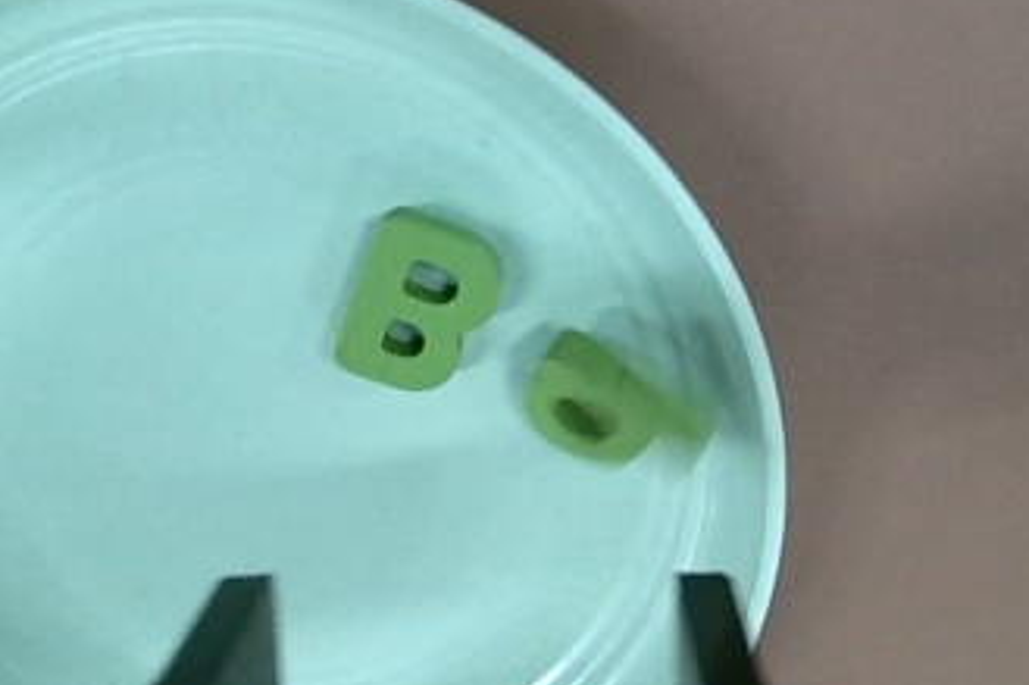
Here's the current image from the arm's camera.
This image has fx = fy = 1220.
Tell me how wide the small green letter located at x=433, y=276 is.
The real-world width of the small green letter located at x=433, y=276 is close to 2.2 cm.
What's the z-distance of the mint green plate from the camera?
The camera sees the mint green plate at a depth of 22.9 cm.
